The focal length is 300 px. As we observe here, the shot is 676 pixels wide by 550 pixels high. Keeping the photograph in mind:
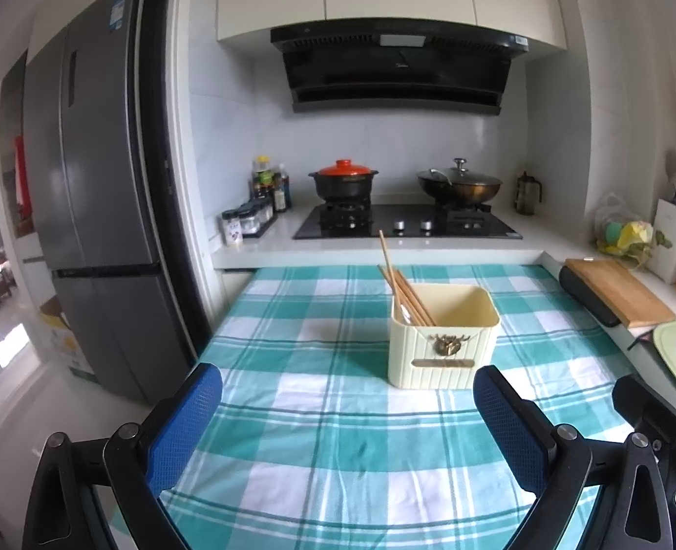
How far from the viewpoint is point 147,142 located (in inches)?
26.50

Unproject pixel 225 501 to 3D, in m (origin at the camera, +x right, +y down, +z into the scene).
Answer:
(-0.144, 0.281, 0.280)

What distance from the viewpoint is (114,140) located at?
2.230 ft

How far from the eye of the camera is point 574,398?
359 millimetres

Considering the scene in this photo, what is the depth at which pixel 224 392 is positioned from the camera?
45.7 centimetres

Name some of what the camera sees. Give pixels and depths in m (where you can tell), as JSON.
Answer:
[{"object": "red-lidded pot", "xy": [342, 182], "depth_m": 0.993}, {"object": "fridge", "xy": [99, 231], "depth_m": 0.830}, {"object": "checked cloth", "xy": [328, 451], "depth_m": 0.356}, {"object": "hob", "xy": [409, 223], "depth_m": 1.022}, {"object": "cutting board", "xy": [616, 290]}, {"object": "cream box", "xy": [444, 343], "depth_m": 0.395}]

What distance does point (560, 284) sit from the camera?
658mm

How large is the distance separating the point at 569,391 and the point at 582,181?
81.0 centimetres

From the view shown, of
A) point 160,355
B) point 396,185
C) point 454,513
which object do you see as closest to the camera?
point 454,513

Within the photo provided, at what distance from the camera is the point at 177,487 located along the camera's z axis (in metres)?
0.288

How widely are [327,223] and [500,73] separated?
942 mm

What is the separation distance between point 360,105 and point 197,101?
26.12 inches

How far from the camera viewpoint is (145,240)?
0.819m

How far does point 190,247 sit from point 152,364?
2.086 feet

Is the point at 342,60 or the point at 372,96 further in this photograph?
the point at 372,96

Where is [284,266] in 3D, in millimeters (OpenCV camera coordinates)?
(-159, -25, 879)

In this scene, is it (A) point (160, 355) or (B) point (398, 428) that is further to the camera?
(A) point (160, 355)

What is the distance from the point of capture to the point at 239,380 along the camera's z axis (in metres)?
0.483
